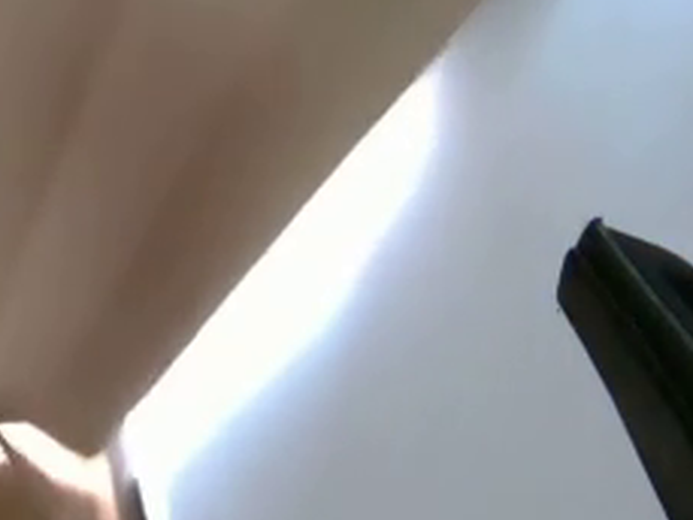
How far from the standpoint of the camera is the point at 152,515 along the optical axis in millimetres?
1105

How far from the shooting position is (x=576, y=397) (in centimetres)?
66.9

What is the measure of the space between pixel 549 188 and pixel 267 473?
15.81 inches

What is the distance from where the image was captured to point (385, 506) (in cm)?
79.8

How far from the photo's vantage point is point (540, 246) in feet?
2.25

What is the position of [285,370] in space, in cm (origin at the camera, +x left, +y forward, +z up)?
(5.7, 89.5, -10.0)

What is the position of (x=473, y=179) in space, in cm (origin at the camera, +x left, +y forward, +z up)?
(-8.5, 72.2, 5.6)

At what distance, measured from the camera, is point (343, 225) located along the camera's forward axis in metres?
0.84

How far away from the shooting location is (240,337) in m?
0.96

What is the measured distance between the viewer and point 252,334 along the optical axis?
3.082 ft

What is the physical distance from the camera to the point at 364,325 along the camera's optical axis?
0.81 metres

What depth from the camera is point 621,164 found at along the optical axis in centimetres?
64.3

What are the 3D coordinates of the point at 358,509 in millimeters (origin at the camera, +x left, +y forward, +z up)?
(-7, 821, -207)
